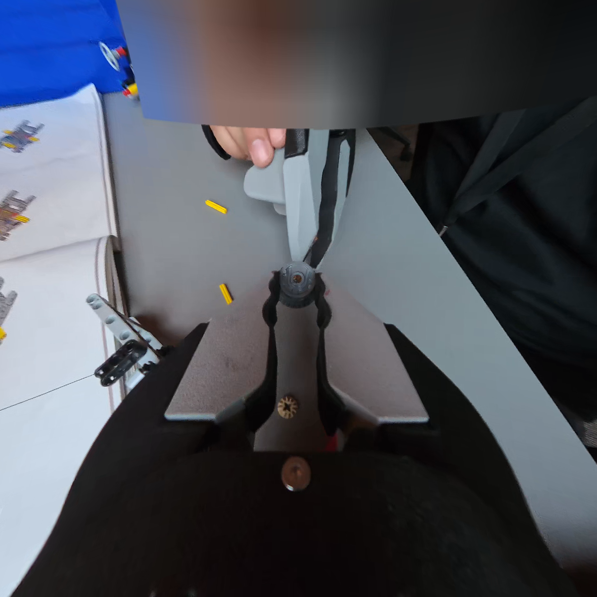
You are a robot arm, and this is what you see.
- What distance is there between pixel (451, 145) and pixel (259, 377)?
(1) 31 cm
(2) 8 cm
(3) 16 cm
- 1
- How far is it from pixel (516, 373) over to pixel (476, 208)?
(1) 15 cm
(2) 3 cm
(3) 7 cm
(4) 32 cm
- 1
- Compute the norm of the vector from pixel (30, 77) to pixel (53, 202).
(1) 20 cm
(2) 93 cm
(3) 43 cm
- 1
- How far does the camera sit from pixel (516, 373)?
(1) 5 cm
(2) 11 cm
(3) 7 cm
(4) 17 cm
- 4
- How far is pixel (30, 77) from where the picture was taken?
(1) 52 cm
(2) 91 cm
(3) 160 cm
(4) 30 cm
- 4
